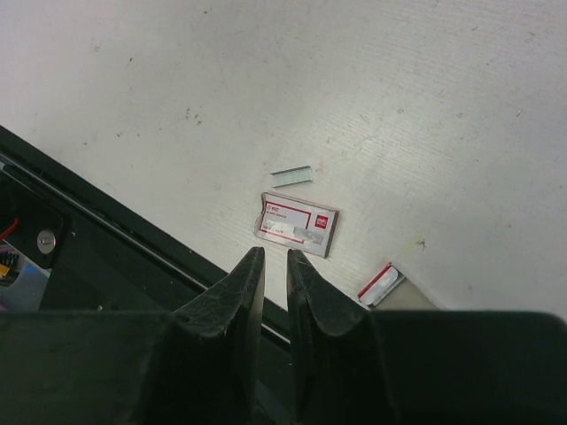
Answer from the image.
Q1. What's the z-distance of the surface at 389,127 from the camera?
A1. Close to 27.7 cm.

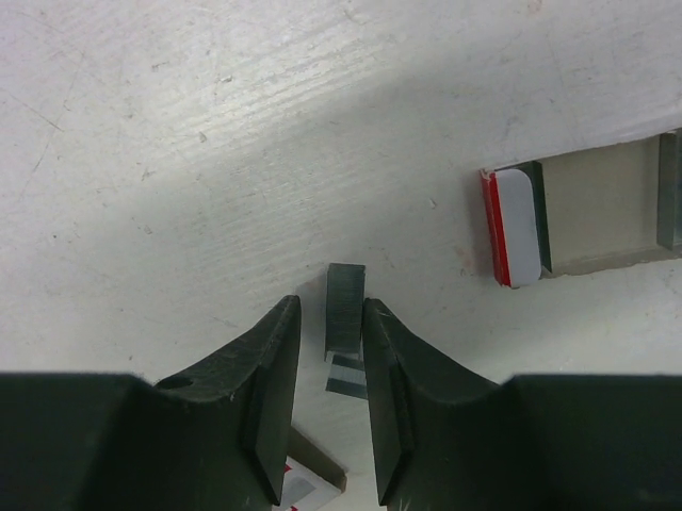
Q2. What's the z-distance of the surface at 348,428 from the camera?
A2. Close to 16.9 cm.

